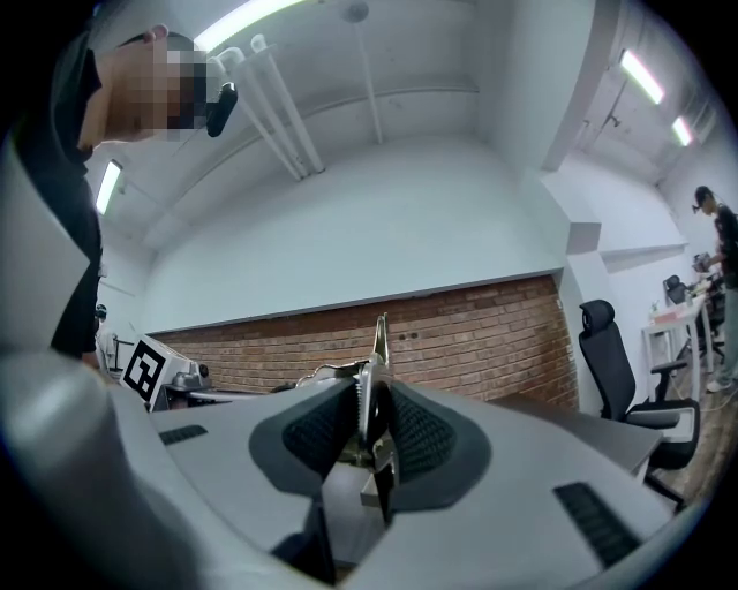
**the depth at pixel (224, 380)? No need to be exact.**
112cm.

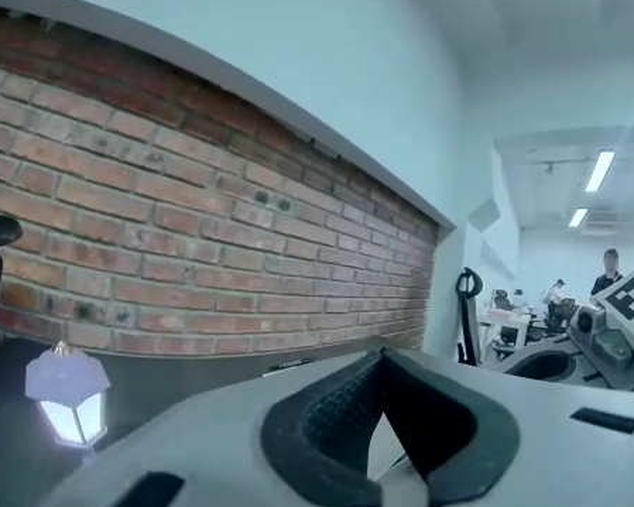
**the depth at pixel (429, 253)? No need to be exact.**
120cm.

